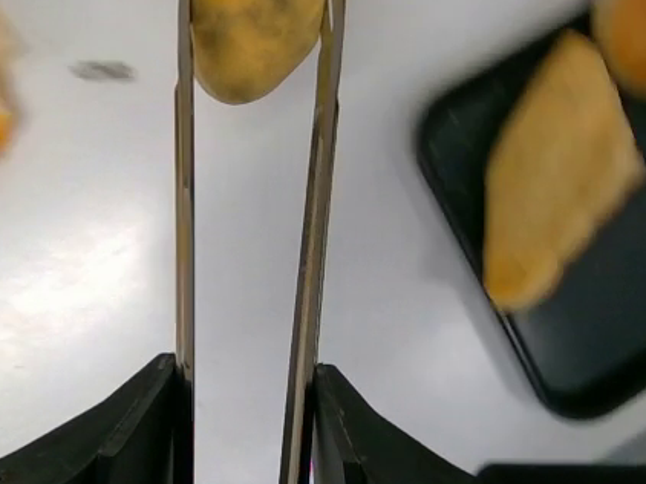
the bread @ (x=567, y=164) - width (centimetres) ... 8
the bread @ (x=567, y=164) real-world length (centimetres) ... 13
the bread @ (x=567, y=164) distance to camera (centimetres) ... 34
